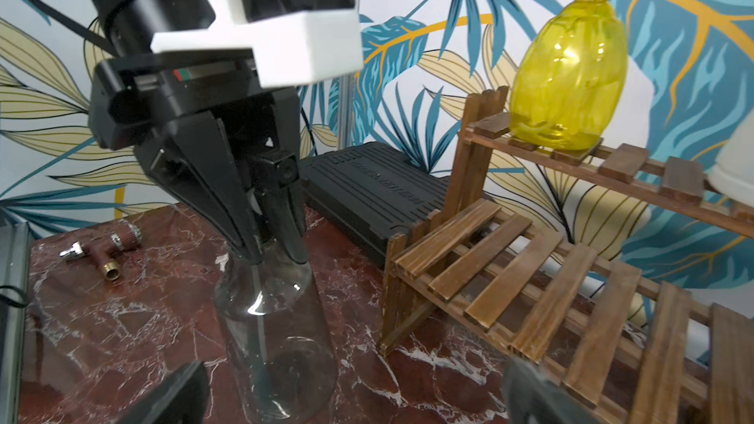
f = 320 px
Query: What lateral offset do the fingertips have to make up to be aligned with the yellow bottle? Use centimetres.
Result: Right 18.6 centimeters.
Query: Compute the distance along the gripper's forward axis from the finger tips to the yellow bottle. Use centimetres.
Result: About 23.1 centimeters.
